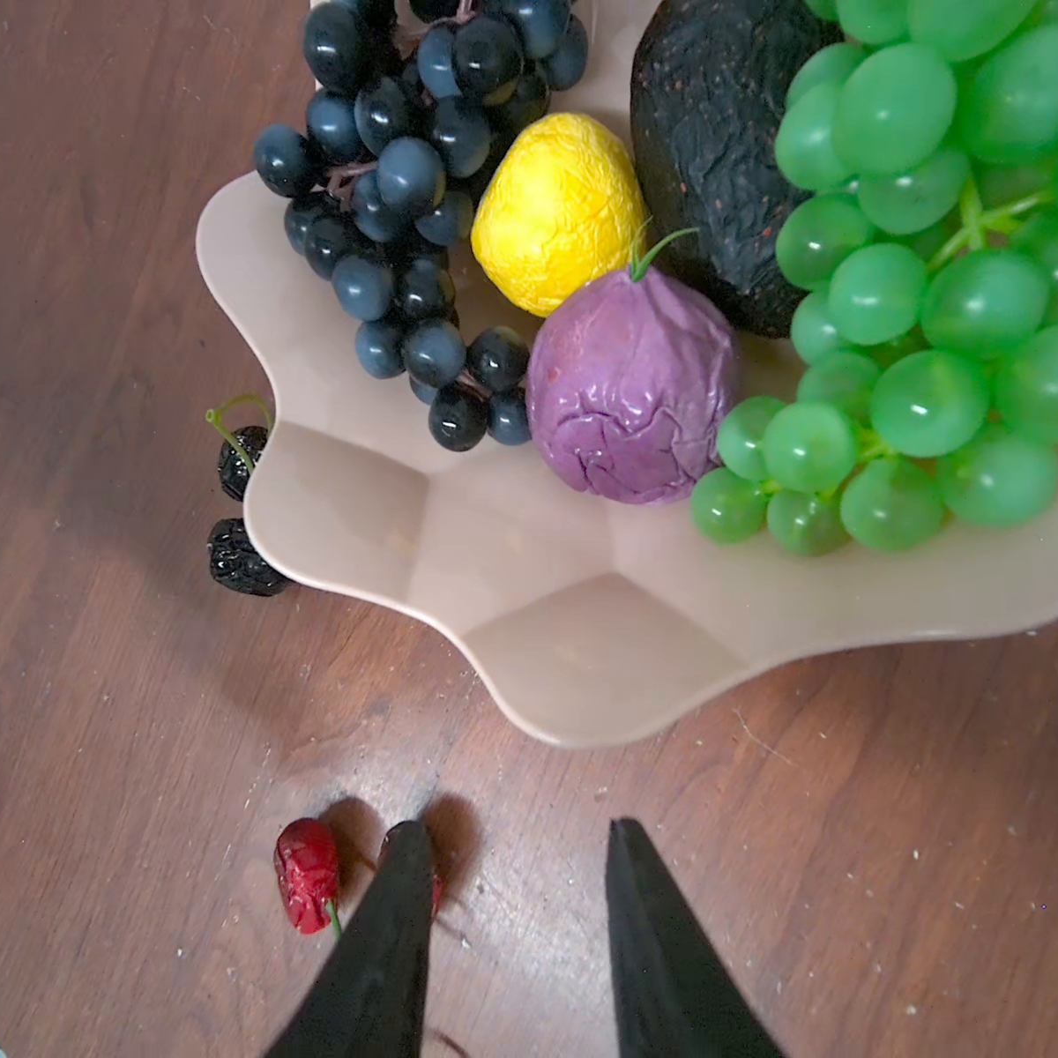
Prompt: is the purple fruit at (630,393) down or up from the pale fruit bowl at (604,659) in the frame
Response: Up.

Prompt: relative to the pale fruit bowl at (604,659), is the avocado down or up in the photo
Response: Up.

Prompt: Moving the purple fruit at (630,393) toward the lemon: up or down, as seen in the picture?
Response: Up.

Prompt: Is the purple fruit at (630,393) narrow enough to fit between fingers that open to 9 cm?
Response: Yep.

